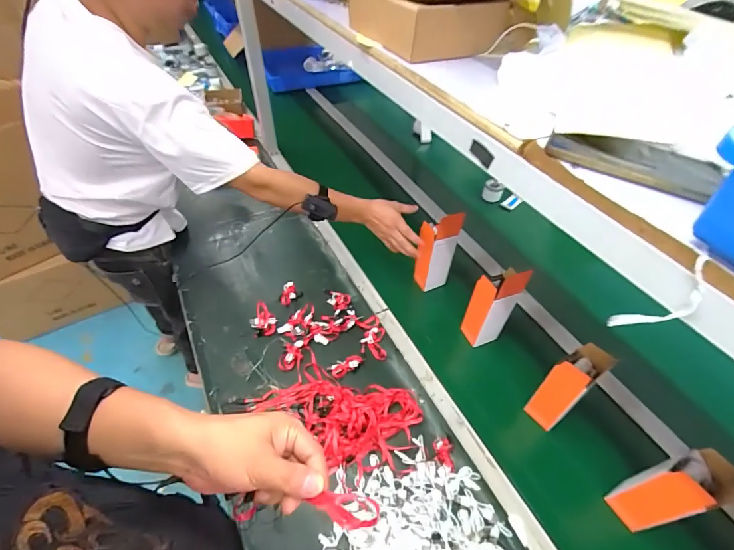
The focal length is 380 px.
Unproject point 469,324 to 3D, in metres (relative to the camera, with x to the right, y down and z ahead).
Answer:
(0.230, 0.112, 0.846)

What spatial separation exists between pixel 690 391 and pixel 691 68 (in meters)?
0.782

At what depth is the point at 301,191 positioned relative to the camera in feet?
2.589

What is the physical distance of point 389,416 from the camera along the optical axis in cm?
74.7

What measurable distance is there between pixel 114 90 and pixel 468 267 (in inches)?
33.94

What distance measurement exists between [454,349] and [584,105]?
66.2cm

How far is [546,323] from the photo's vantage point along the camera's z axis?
0.927 m

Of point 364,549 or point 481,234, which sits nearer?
point 364,549

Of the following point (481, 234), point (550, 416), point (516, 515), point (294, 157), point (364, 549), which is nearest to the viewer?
point (364, 549)

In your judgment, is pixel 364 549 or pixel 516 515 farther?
pixel 516 515

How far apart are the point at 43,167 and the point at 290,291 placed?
1.982 ft

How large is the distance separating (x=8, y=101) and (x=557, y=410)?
1.816 meters

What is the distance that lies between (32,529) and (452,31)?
720 mm

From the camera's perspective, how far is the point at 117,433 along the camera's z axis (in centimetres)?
32.9

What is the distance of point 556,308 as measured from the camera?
3.330 ft

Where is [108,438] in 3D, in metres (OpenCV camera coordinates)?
(-0.227, 0.144, 0.329)

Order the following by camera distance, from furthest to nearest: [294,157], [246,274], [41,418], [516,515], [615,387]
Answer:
1. [294,157]
2. [246,274]
3. [615,387]
4. [516,515]
5. [41,418]

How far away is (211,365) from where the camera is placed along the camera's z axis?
0.806 metres

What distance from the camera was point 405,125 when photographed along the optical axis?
1.605m

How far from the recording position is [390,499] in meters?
0.630

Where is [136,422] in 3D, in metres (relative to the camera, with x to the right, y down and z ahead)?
(-0.203, 0.130, 0.331)

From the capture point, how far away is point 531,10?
0.608 m

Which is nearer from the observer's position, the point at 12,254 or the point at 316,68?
the point at 12,254
